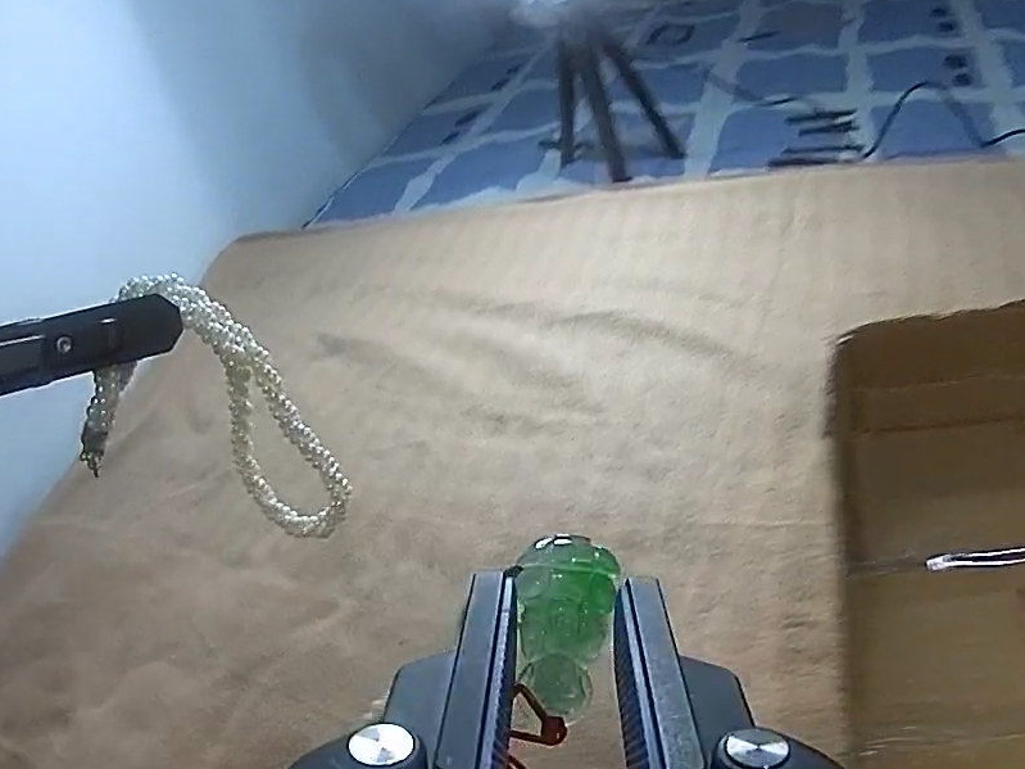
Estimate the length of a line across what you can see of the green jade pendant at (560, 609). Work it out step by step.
Real size: about 2.9 cm
Edge pixels: (542, 707), (574, 535)
Size in pixels = sqrt((574 - 542)^2 + (707 - 535)^2) = 175 px
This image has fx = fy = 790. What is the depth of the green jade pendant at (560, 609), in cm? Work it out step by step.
Distance = focal length * real size / size in pixels = 790 * 2.9 / 175 = 13.1 cm
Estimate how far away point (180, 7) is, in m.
0.69
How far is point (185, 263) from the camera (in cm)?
73.1
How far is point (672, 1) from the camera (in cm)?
106.7
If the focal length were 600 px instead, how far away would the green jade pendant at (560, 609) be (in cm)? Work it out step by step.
Distance = focal length * real size / size in pixels = 600 * 2.9 / 175 = 9.9 cm
